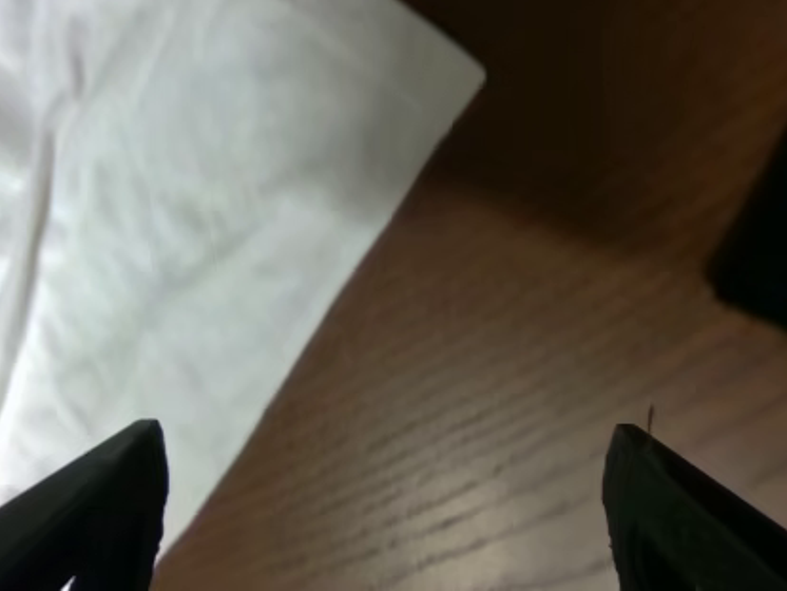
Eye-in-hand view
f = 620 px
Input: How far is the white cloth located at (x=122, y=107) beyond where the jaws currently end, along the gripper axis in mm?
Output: 116
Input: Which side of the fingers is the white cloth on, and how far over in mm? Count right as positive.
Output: -81
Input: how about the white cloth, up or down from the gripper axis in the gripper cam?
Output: up
